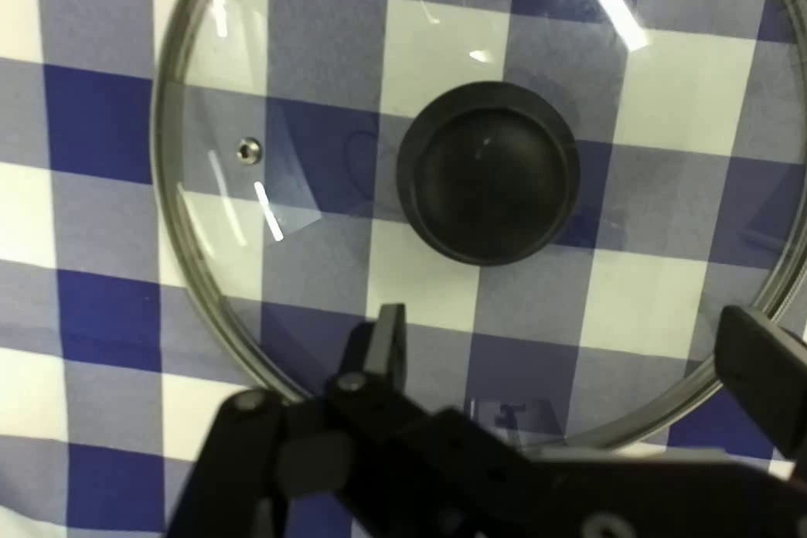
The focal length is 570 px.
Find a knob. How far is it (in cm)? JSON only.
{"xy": [489, 173], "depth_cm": 16.4}
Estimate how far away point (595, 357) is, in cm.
23.5
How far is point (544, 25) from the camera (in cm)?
20.7
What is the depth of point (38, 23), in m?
0.21
